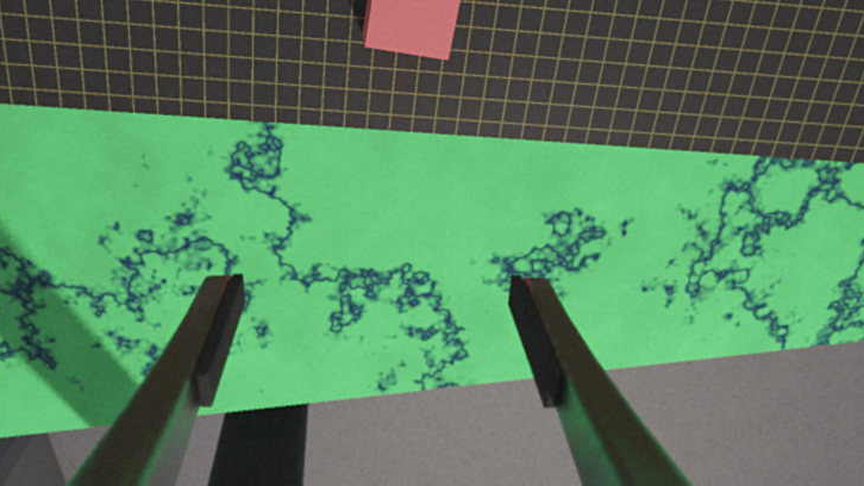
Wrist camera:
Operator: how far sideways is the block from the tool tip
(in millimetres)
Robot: It comes to 22 mm to the right.
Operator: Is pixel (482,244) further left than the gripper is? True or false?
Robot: False.
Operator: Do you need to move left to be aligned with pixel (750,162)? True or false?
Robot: False.
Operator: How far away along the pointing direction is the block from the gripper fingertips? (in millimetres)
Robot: I'd say 234 mm.
